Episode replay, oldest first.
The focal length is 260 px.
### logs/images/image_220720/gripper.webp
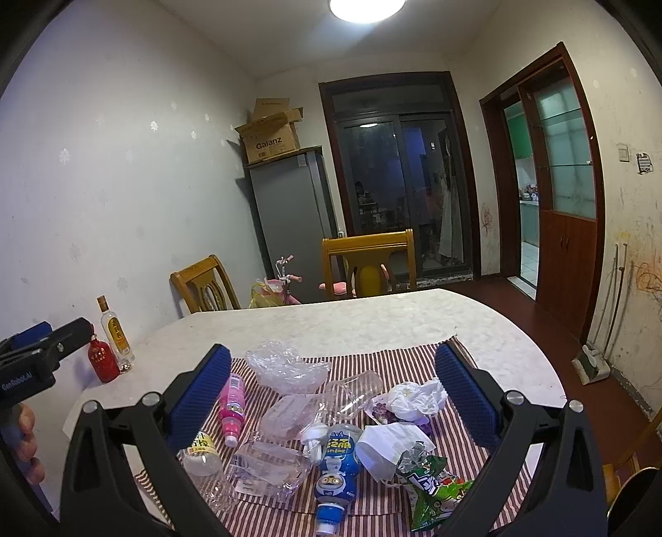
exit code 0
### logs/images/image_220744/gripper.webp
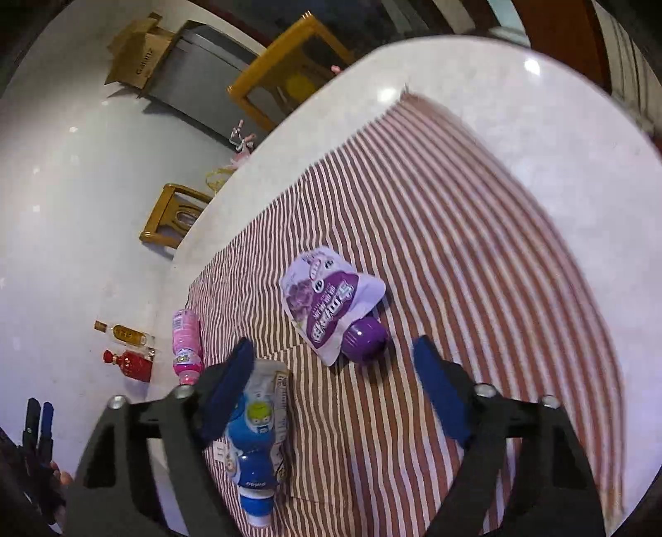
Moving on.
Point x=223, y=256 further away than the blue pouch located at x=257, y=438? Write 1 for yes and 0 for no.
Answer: 1
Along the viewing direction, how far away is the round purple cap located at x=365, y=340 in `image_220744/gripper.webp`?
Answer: Somewhere near 0.16 m.
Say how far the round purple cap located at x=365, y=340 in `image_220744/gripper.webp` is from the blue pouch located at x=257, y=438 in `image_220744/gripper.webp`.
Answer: About 0.11 m.
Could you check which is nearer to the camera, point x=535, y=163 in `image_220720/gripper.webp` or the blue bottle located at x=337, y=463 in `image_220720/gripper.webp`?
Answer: The blue bottle located at x=337, y=463 in `image_220720/gripper.webp`.
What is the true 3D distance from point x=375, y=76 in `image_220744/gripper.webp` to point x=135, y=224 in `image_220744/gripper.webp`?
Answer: Around 1.18 m, point to point.
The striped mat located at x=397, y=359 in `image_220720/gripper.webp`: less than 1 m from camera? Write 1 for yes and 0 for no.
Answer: 1
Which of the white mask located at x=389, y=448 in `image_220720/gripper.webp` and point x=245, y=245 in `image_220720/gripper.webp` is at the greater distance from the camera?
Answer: Point x=245, y=245 in `image_220720/gripper.webp`.
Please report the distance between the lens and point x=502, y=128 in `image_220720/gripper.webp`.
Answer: Roughly 2.05 m.
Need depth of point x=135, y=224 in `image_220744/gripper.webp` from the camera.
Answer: Approximately 0.92 m.
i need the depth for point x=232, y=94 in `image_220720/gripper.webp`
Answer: I'd estimate 1.72 m.
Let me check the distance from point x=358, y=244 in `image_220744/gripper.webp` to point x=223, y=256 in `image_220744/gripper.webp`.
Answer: About 0.31 m apart.
